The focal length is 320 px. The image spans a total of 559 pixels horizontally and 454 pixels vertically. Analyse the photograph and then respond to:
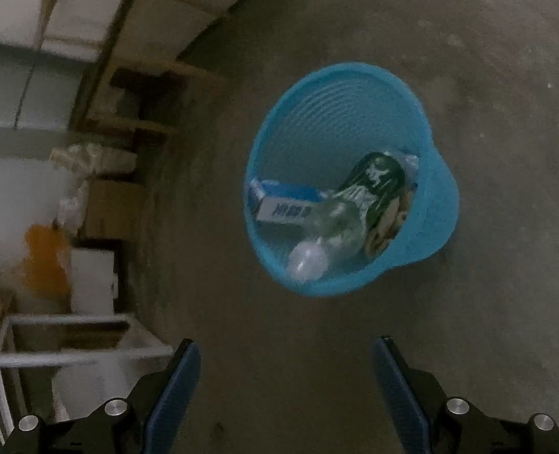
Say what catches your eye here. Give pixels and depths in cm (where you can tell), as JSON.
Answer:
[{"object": "bottle", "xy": [373, 188]}, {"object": "white frame rack", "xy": [72, 339], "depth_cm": 129.1}, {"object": "basket", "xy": [435, 195]}, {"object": "cardboard box", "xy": [114, 208], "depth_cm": 136.8}]

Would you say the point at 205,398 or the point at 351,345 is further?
the point at 205,398

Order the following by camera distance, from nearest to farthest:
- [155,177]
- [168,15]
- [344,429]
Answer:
[344,429]
[168,15]
[155,177]

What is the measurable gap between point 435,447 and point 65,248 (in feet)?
6.293

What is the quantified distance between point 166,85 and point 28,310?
4.829ft

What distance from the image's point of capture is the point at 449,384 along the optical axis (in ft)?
1.205

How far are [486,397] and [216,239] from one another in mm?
724

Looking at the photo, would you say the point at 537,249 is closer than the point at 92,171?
Yes

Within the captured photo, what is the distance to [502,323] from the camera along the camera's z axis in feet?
1.087

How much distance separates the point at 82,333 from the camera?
1.367 meters

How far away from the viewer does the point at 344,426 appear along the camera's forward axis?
1.573ft

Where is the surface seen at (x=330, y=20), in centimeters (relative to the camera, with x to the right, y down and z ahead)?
(11.6, -49.8, 63.7)

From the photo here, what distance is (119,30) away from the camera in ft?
2.113

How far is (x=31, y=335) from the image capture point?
137.9cm

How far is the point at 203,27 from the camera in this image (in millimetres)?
1094

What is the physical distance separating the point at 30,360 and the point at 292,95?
94.6 centimetres

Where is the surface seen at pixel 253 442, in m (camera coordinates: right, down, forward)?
(-0.067, 0.521, 0.644)

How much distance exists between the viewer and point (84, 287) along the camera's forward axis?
149.4 centimetres
